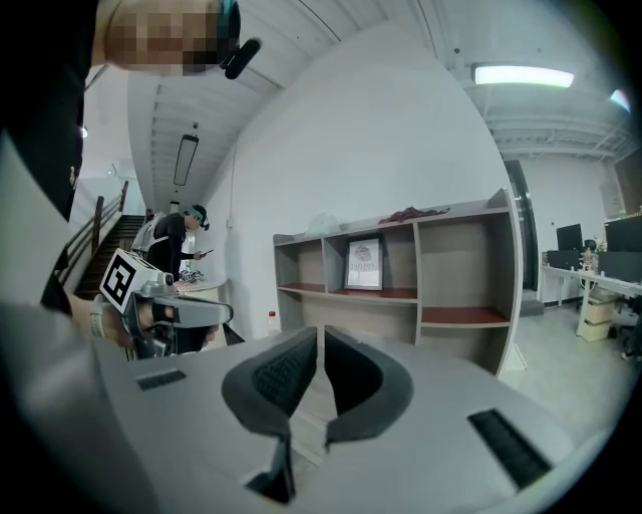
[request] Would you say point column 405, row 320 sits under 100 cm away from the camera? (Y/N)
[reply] Y
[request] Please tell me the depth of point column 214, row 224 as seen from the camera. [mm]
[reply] Roughly 1891 mm.
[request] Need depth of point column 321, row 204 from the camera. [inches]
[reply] Roughly 27.9 in from the viewpoint.
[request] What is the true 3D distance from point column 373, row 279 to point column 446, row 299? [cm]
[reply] Straight line: 25.7 cm.
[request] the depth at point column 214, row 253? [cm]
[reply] Somewhere near 189.0 cm.
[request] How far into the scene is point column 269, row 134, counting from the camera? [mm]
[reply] 1015 mm or so.
